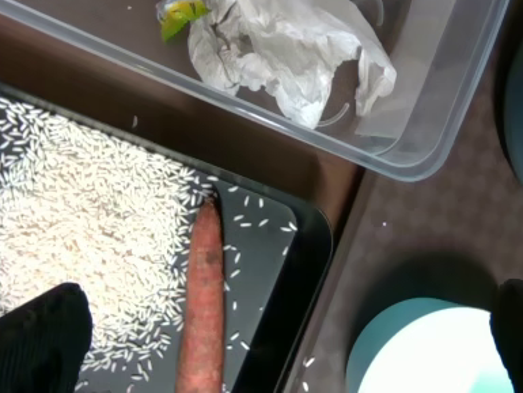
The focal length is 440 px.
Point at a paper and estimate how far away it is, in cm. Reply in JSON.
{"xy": [285, 27], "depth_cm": 21.3}
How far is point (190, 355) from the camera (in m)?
0.24
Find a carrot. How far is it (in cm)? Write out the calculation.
Position in the image: (200, 359)
Endpoints: (186, 295), (222, 299)
Span in the image = sqrt((222 - 186)^2 + (299 - 295)^2) = 36 px
Actual span: about 2.0 cm
Distance from the camera = focal length * actual span / span in the image = 440 * 2.0 / 36 = 24.4 cm
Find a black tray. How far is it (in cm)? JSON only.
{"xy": [273, 291], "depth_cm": 27.6}
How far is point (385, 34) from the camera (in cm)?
28.0
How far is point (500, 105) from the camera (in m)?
0.30
